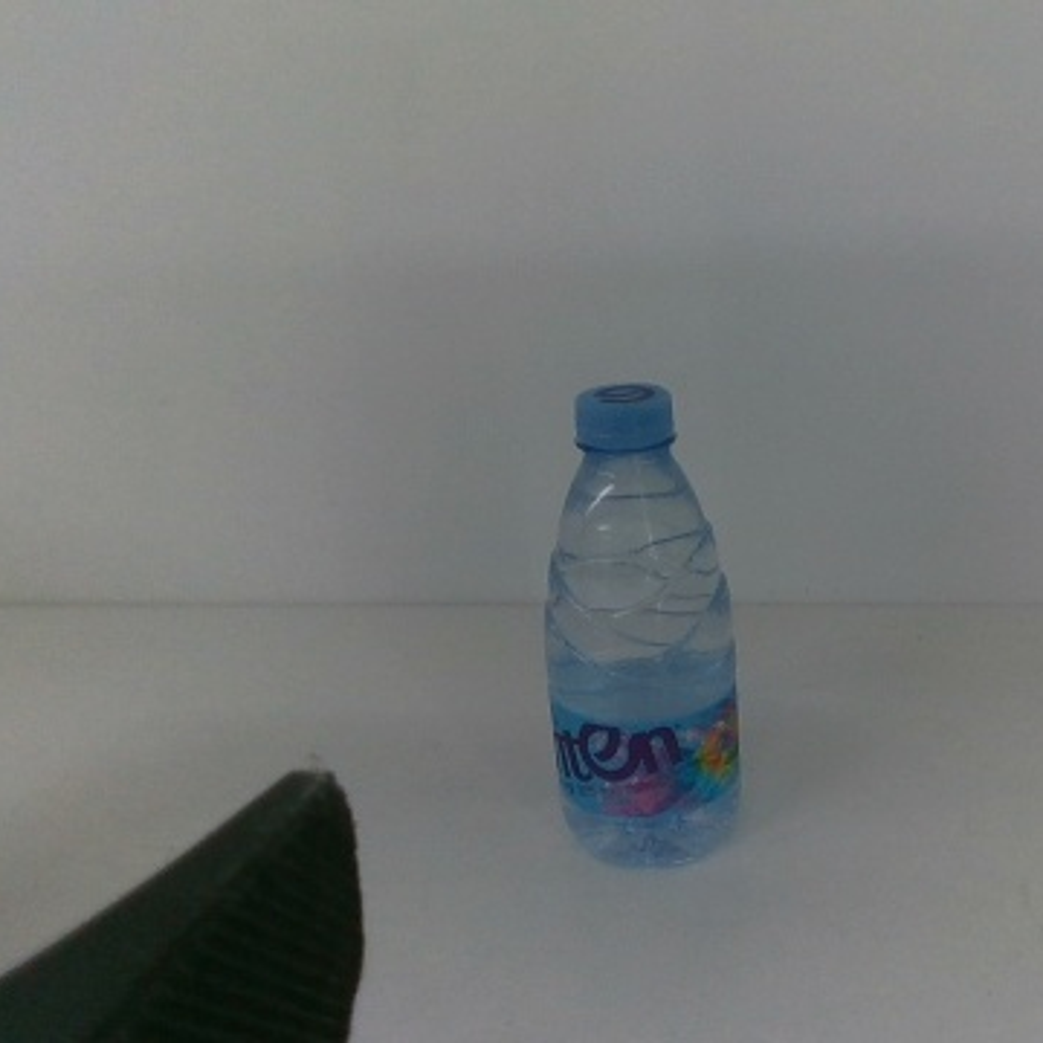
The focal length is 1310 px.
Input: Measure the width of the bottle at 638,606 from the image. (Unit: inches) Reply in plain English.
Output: The physical width of the bottle at 638,606 comes out to 2.4 inches.
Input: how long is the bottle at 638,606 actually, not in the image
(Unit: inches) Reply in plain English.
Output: Tip to tip, the bottle at 638,606 measures about 6.5 inches.
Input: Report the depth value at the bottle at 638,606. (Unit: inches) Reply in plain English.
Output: Relative to the camera, the bottle at 638,606 sits at a depth of 16.7 inches.
